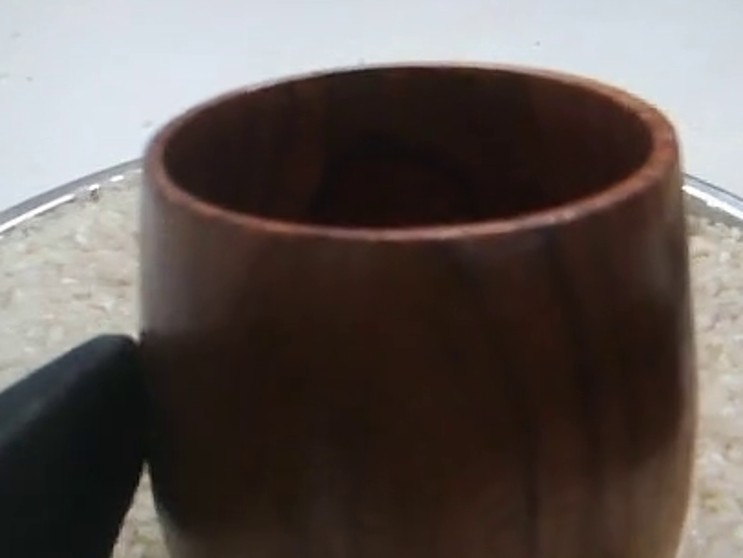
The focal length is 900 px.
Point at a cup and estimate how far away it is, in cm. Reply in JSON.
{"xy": [418, 359], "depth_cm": 9.0}
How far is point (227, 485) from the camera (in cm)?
9.8
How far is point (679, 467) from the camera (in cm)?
11.5
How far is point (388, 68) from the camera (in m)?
0.14
